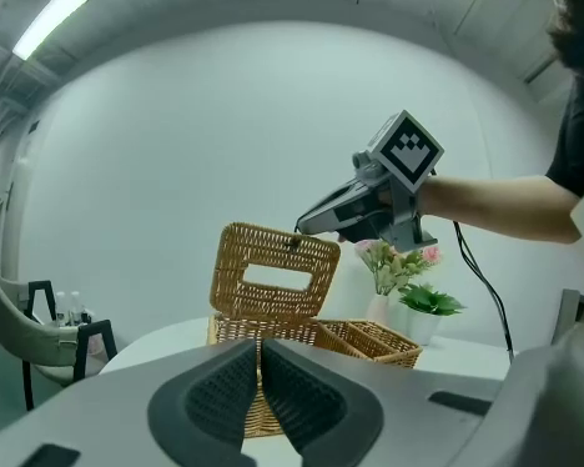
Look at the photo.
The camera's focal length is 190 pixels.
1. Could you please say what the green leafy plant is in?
The green leafy plant is in a white pot.
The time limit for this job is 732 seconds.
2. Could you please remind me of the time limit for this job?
732 seconds.
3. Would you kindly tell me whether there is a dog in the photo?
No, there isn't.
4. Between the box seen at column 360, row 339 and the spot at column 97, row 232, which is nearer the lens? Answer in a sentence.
From the camera's viewpoint, the closer of the spot at column 97, row 232 and the box seen at column 360, row 339 is the box seen at column 360, row 339.
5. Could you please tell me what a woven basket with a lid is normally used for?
It is normally used for storing or carrying things.
